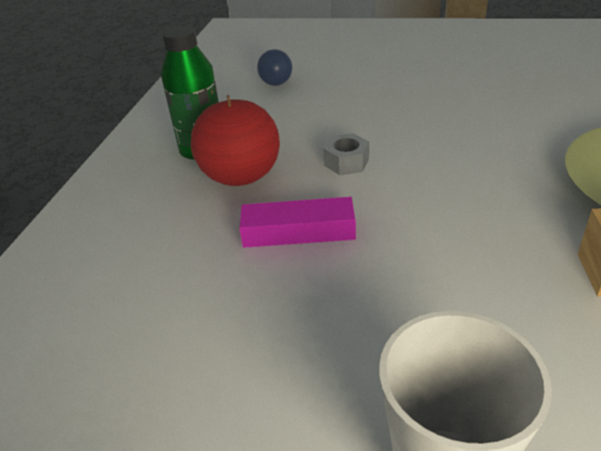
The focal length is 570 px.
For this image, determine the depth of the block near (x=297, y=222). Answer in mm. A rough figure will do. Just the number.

455

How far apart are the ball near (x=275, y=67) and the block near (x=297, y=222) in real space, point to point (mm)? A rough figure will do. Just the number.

280

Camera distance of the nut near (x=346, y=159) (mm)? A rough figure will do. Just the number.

529

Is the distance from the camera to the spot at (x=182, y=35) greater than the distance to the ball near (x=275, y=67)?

no

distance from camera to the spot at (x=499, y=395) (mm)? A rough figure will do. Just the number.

290

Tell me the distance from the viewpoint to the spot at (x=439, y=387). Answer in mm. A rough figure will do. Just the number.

308

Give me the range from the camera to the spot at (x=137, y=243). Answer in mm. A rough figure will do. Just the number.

482

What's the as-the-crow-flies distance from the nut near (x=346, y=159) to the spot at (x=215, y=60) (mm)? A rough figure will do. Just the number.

331

